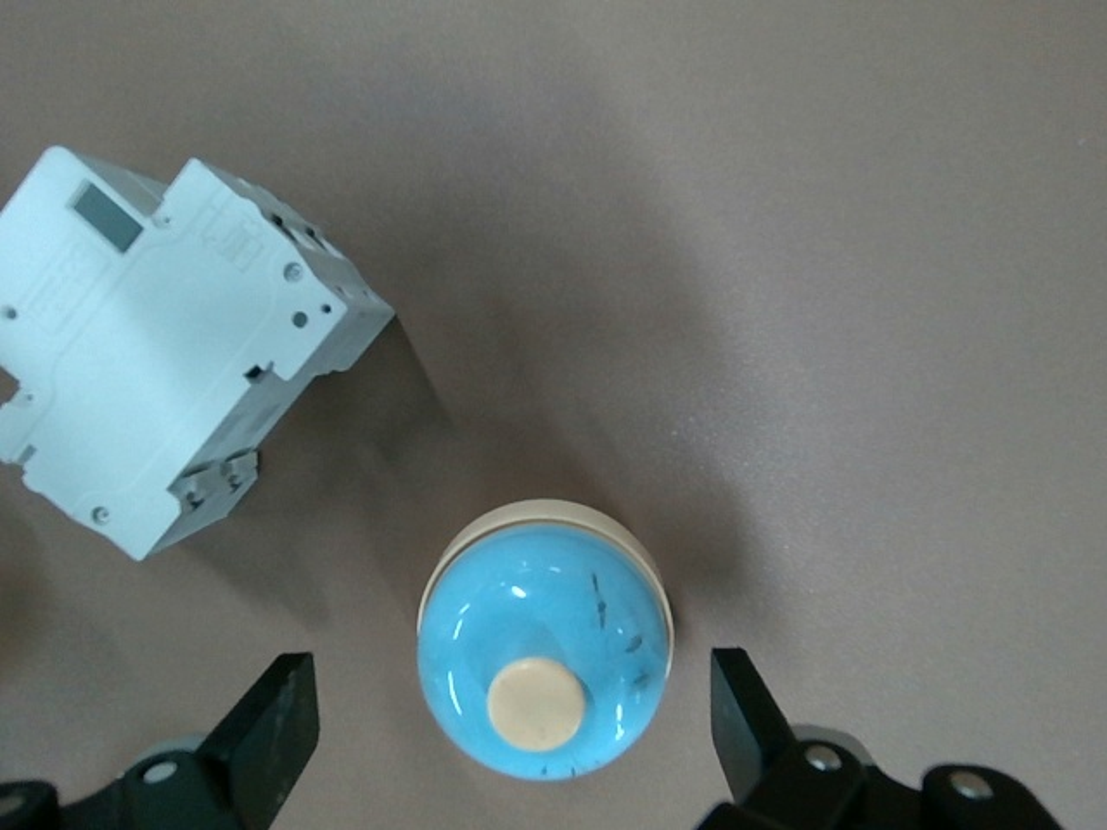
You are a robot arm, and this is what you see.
**Question:** Along the viewing direction, how far away is the blue bell at (545, 661), in m?
**Answer:** 0.134 m

**Question:** Tell me the width of the blue bell at (545, 661) in the real world. [m]
**Answer:** 0.057 m

